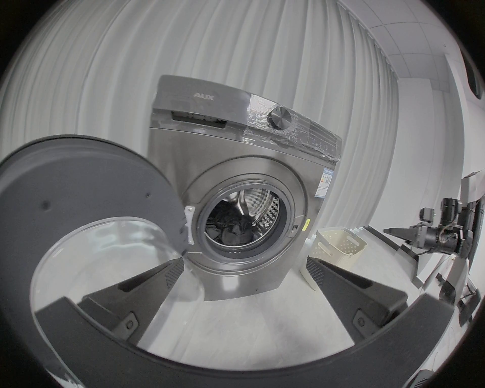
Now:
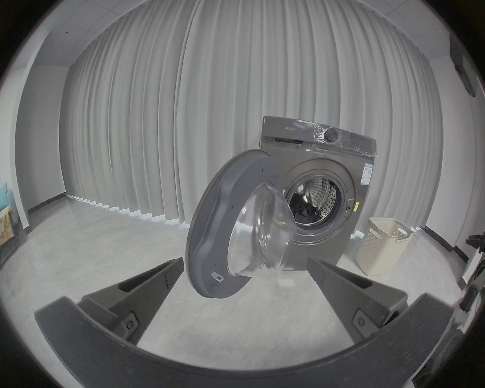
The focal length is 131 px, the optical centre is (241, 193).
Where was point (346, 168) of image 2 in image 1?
[297, 173]
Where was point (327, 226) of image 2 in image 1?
[265, 250]
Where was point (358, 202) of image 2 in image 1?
[308, 219]
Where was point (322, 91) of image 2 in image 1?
[276, 74]
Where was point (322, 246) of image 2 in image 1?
[260, 273]
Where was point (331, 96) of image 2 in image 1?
[285, 82]
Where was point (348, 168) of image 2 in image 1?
[300, 174]
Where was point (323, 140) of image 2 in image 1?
[265, 125]
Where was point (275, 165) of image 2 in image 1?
[123, 171]
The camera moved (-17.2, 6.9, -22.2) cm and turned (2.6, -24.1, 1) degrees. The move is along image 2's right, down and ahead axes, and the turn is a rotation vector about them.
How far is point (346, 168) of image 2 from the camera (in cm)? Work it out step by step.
Same point in image 1: (297, 173)
Lens distortion: too large to triangulate
Depth by eye ~ 50.3 cm
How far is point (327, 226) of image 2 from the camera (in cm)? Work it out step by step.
Same point in image 1: (265, 250)
Lens distortion: too large to triangulate
Depth by eye ~ 61.5 cm
